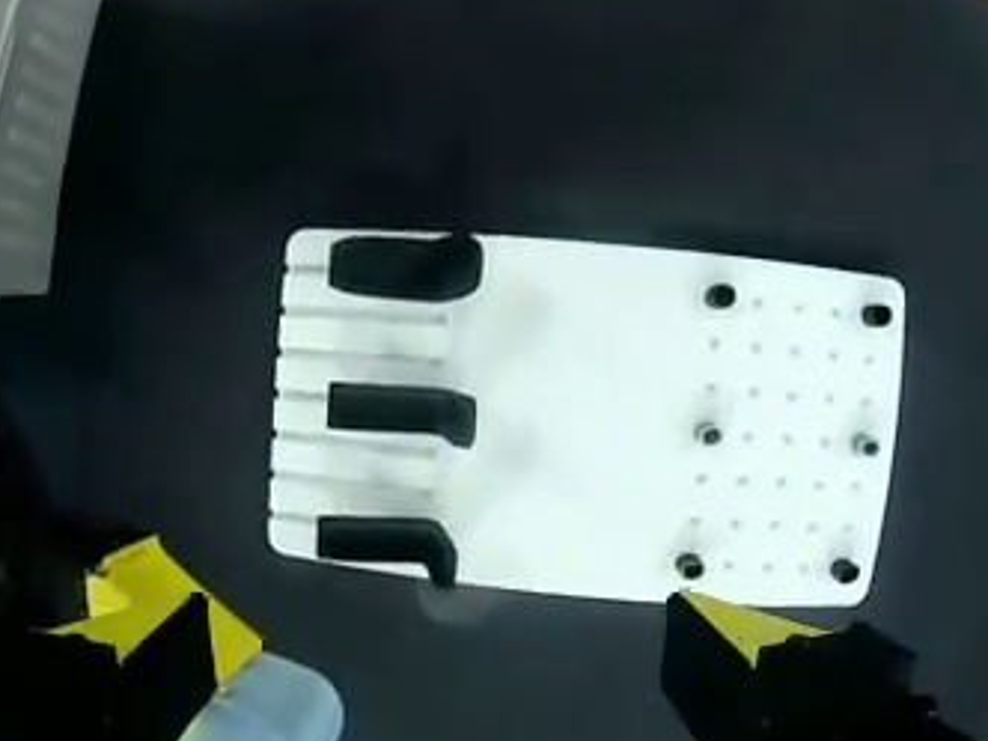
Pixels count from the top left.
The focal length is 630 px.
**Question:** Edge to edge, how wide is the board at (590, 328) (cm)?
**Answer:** About 15.7cm across.

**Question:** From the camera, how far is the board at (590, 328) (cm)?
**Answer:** The board at (590, 328) sits about 26.7cm away.

